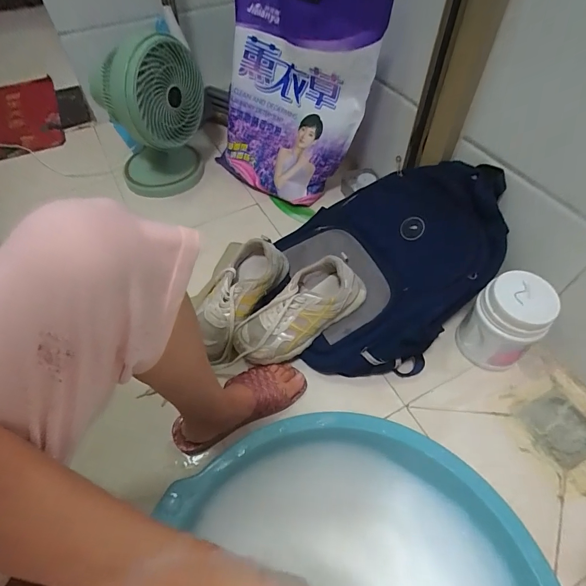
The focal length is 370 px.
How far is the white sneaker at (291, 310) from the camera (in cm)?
65.7
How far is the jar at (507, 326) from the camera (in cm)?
62.5
